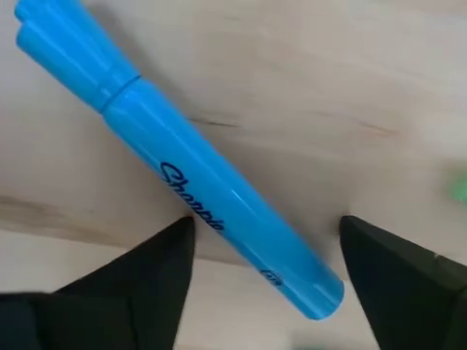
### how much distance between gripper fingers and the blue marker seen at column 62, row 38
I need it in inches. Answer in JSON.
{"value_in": 3}

